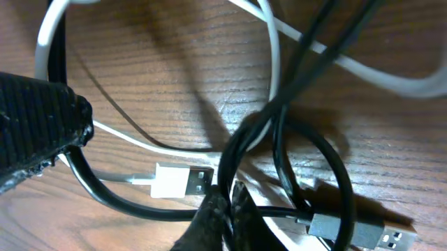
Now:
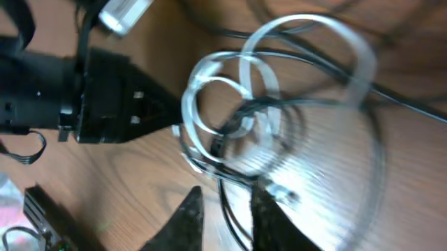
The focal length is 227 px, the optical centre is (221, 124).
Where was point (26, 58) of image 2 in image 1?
moved
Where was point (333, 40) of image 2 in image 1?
out of view
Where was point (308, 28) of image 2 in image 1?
out of view
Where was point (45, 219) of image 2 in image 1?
out of view
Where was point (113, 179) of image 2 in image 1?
[23, 236]
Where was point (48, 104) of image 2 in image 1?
out of view
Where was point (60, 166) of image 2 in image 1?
out of view
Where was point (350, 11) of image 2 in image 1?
out of view
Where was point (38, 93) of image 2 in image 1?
out of view
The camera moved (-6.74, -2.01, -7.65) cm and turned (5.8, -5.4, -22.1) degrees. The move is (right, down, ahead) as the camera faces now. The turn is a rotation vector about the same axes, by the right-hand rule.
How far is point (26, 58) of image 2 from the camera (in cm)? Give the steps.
Match in image 1: it moved, so can't triangulate
Estimated depth: about 15.1 cm
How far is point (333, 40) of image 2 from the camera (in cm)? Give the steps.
Match in image 1: out of view, so can't triangulate
Estimated depth: about 17.1 cm
